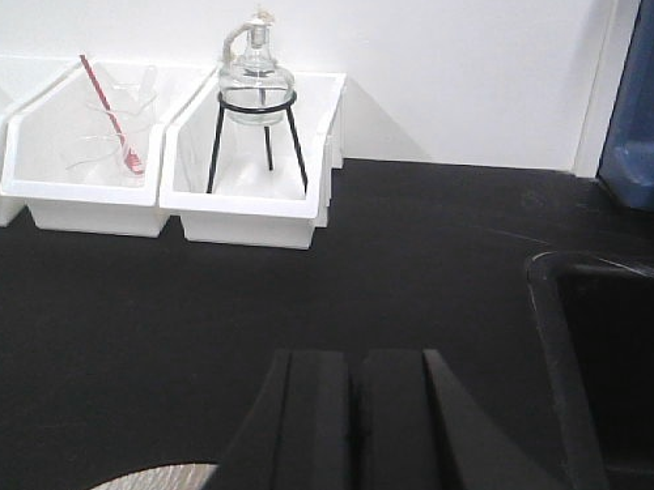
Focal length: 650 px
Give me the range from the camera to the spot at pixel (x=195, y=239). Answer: I'd estimate 68.1 centimetres.
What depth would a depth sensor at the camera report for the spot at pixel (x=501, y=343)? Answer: About 55.3 centimetres from the camera.
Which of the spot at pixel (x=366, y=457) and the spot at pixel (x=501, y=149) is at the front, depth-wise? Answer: The spot at pixel (x=366, y=457) is closer to the camera.
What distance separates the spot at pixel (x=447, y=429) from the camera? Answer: I'd estimate 9.1 centimetres.
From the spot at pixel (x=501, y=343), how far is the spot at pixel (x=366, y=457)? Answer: approx 48.9 centimetres
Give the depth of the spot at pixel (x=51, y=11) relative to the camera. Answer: I'd estimate 78.8 centimetres.
